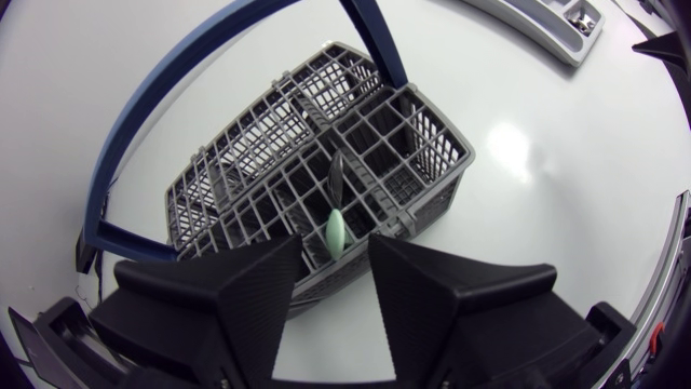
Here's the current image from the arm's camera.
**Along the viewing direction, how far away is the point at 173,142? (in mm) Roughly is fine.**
Estimated at 449 millimetres.

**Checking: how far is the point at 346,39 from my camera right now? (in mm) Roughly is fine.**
Estimated at 362 millimetres.

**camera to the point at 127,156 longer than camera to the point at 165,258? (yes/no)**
yes

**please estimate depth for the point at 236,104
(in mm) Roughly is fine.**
Around 400 millimetres.

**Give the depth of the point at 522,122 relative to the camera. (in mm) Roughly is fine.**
216 millimetres, roughly.

